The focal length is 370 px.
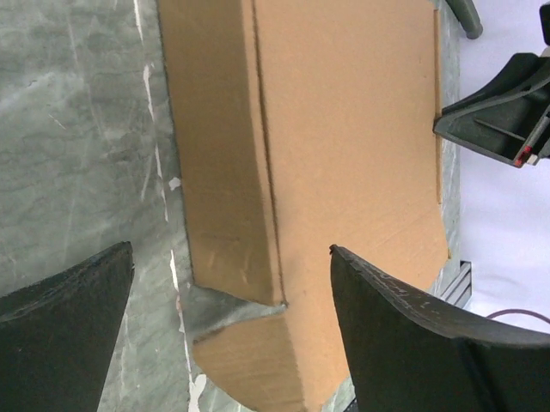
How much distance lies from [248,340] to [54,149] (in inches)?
5.13

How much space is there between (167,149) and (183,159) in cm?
1.0

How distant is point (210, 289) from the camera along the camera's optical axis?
228mm

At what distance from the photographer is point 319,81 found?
7.75 inches

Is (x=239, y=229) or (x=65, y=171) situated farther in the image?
(x=239, y=229)

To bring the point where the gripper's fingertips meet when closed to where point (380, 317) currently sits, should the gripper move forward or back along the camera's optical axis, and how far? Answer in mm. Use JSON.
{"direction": "back", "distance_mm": 52}

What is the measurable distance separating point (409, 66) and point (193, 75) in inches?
7.68

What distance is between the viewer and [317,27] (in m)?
0.194

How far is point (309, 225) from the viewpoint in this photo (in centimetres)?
19.5

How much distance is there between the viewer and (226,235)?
7.50 inches

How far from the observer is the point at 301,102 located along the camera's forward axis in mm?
185

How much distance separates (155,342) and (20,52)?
15.4cm

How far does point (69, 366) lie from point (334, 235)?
152 millimetres

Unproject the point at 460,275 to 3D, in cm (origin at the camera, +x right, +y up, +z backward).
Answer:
(33.5, -12.8, -69.8)

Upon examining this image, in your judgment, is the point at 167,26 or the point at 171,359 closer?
the point at 167,26

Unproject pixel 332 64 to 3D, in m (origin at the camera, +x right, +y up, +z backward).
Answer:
(0.031, 0.078, -0.207)

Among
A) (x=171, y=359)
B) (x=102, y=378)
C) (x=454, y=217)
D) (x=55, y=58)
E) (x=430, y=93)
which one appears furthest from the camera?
(x=454, y=217)

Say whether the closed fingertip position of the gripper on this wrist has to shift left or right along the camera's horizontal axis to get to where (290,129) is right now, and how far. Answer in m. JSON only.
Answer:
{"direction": "right", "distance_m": 0.025}

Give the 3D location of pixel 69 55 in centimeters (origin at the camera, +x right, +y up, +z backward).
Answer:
(-9.1, 6.7, -15.7)

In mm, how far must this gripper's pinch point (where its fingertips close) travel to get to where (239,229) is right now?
36

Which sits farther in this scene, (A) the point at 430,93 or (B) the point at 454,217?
(B) the point at 454,217

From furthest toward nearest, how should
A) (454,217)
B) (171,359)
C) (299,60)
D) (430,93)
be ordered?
(454,217) → (430,93) → (171,359) → (299,60)

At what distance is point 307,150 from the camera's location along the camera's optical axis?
191 millimetres

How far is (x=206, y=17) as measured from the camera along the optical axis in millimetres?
169

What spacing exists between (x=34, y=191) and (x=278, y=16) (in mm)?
132

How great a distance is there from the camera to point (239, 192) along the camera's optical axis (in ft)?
0.585

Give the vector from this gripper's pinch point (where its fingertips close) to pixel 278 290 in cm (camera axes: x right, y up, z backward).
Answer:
(2.0, -2.2, -3.0)
